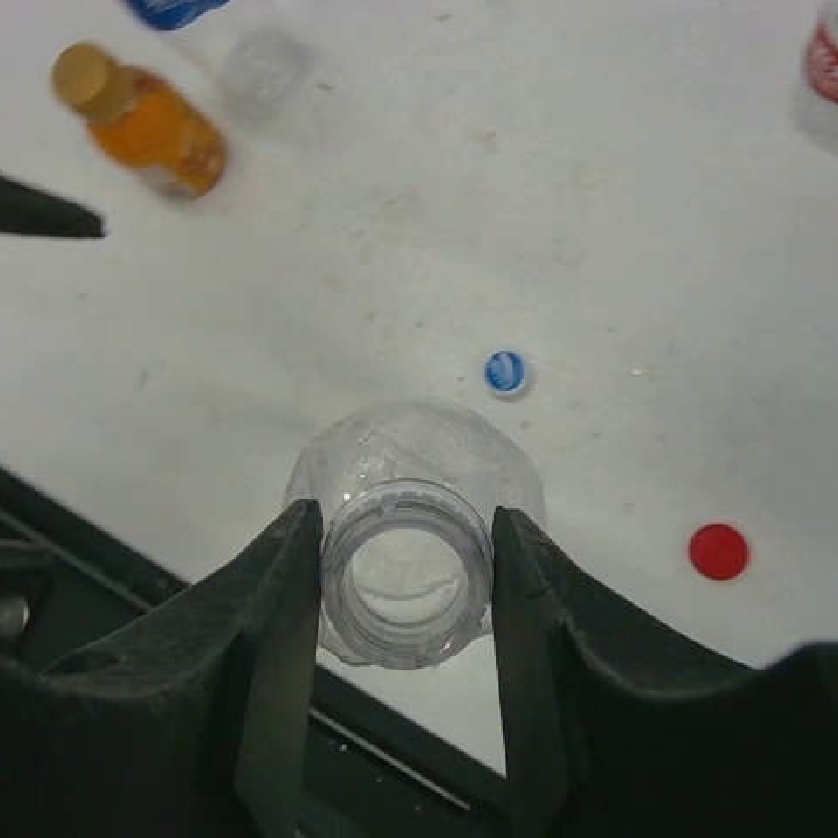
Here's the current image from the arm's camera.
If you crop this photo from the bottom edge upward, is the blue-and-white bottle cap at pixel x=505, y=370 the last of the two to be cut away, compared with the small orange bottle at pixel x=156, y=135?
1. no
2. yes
1. no
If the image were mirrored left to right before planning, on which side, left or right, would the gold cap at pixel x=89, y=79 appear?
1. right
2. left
1. right
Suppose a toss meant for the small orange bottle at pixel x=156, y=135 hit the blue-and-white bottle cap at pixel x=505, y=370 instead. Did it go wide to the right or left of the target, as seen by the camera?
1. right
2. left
1. right
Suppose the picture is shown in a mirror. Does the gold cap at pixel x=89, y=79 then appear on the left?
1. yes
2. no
2. no
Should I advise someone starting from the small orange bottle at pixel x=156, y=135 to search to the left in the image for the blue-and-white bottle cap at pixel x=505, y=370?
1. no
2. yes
1. no
